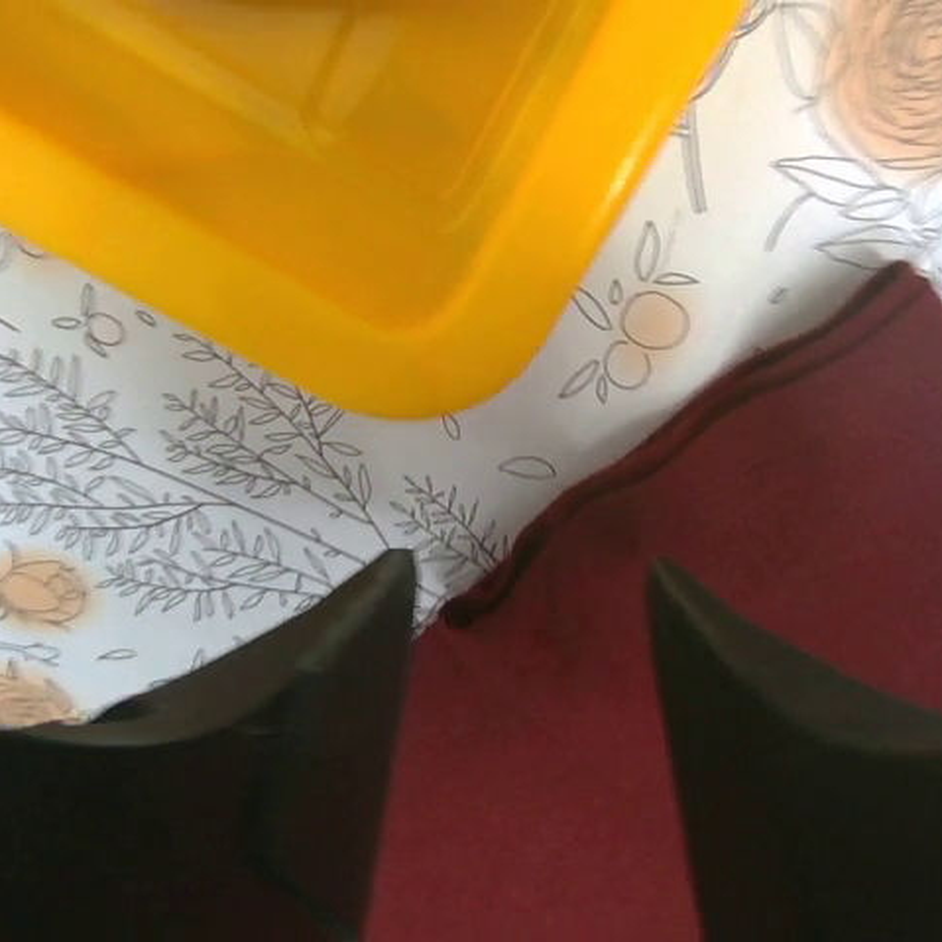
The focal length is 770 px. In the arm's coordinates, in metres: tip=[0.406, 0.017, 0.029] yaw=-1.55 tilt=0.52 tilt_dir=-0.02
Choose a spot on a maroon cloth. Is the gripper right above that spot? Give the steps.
Maroon cloth: pixel (850, 490)
Going straight down, the gripper lands at: (523, 536)
Offset right in the picture ≈ 0.066 m
Offset up in the picture ≈ 0.013 m
Picture right, in the arm's axes = (cos(yaw), sin(yaw)) = (cos(-1.55), sin(-1.55)) = (0.021, -1.000)
Picture up, in the arm's axes = (-sin(yaw), cos(yaw)) = (1.000, 0.021)
Move = offset right × picture right + offset up × picture up = 0.066 × (0.021, -1.000) + 0.013 × (1.000, 0.021) = (0.014, -0.066) m
Goal = tip + move = (0.406, 0.017) + (0.014, -0.066) = (0.420, -0.049) m
Length of the move = √(0.014² + (-0.066)²) = 0.067 m
Lined up (within 0.02 m)? 0.067 ≥ 0.02, so no
